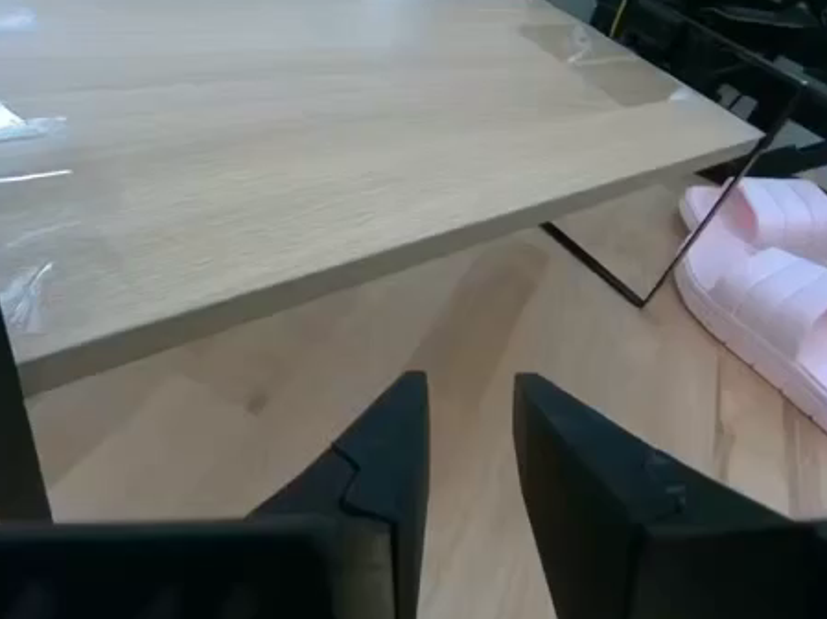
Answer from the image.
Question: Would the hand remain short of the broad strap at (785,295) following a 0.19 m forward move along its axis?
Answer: Yes

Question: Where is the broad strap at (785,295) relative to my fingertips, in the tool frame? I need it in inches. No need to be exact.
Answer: 9 in to the right, then 3 in down, then 12 in forward.

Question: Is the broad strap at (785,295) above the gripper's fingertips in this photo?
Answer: Yes.

